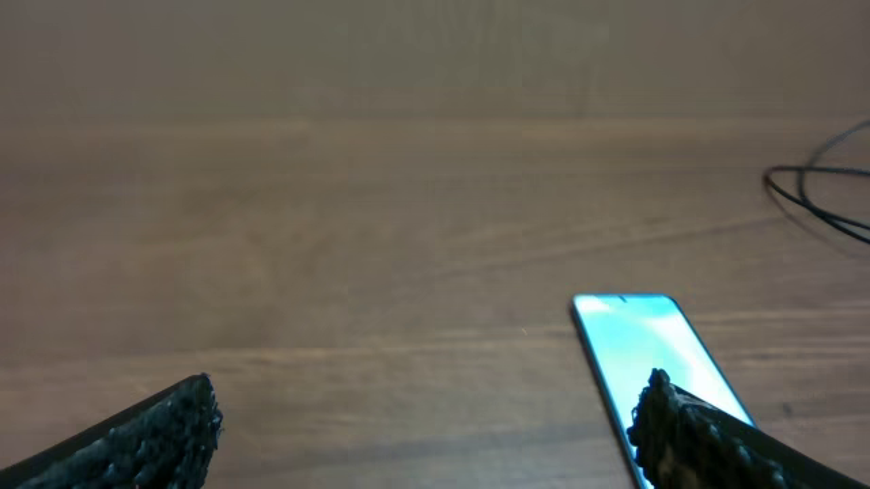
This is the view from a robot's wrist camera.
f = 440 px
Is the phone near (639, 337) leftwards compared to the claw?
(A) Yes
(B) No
(B)
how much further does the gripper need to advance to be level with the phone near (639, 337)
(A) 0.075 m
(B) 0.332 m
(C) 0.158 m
(C)
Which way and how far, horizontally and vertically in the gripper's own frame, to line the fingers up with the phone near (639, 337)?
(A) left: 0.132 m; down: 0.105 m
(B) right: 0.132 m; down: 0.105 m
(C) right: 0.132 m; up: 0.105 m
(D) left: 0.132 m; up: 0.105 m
(B)
